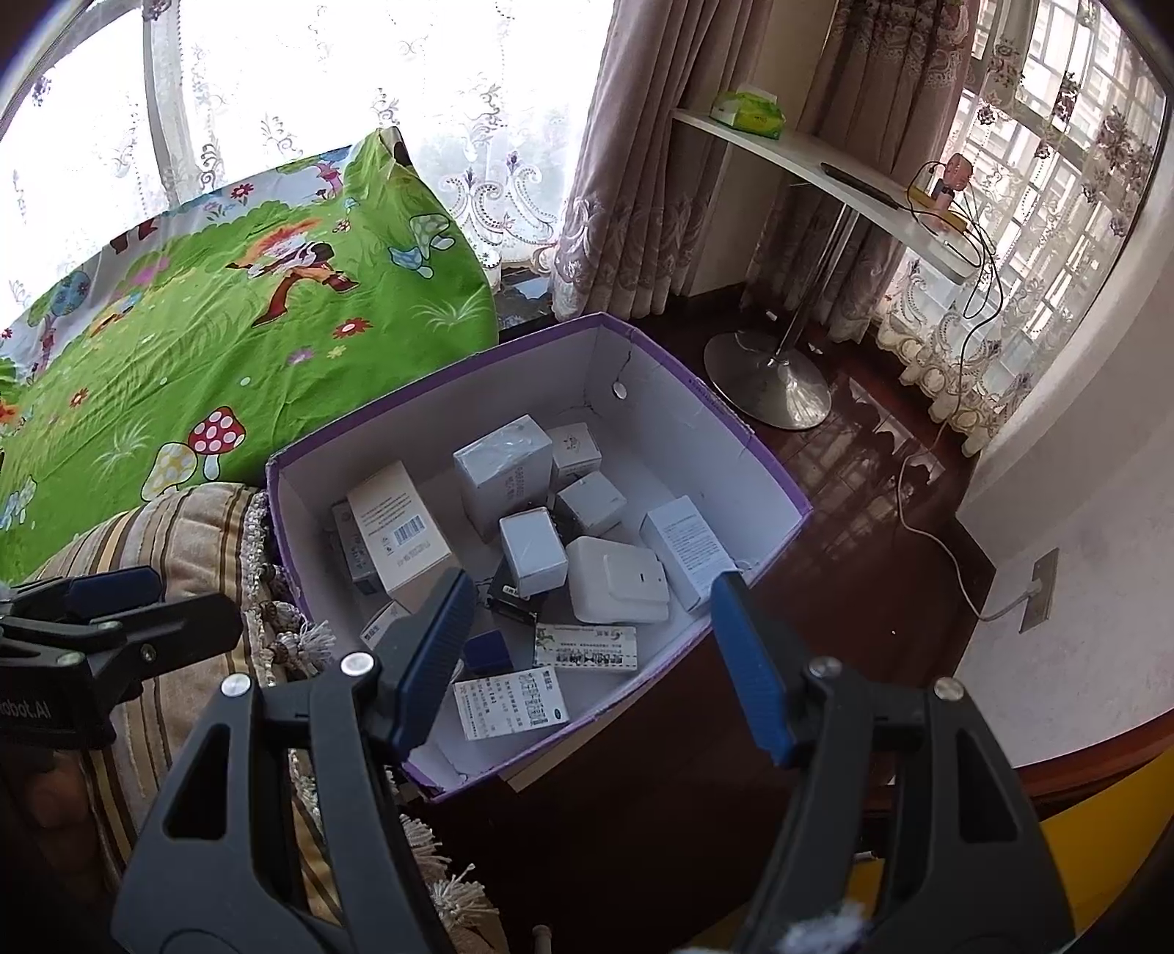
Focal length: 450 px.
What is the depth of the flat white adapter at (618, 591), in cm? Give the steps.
Real size ≈ 6.0 cm
Opposite edges: (617, 542), (619, 623)
Size in pixels = √((619 - 617)² + (623 - 542)²) = 81 px
Depth = focal length · real size / size in pixels = 450 · 6.0 / 81 = 33.3 cm
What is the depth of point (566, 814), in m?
0.588
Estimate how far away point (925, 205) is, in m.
0.759
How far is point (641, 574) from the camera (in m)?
0.330
